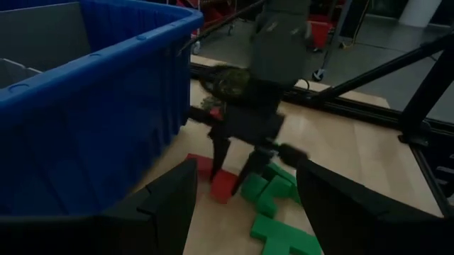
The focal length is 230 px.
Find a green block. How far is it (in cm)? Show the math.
Location: (254, 184)
Edge pixels: (244, 199), (260, 176)
Apparent span = sqrt((260 - 244)^2 + (199 - 176)^2) = 28 px
Physical span: about 4.1 cm
Distance = focal length * physical span / apparent span = 230 * 4.1 / 28 = 33.7 cm
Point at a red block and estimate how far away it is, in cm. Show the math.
Location: (224, 180)
Edge pixels: (217, 200), (227, 171)
Apparent span = sqrt((227 - 217)^2 + (200 - 171)^2) = 31 px
Physical span: about 4.6 cm
Distance = focal length * physical span / apparent span = 230 * 4.6 / 31 = 34.1 cm
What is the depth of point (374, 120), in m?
0.58
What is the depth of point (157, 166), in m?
0.40
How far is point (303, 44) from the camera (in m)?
0.24
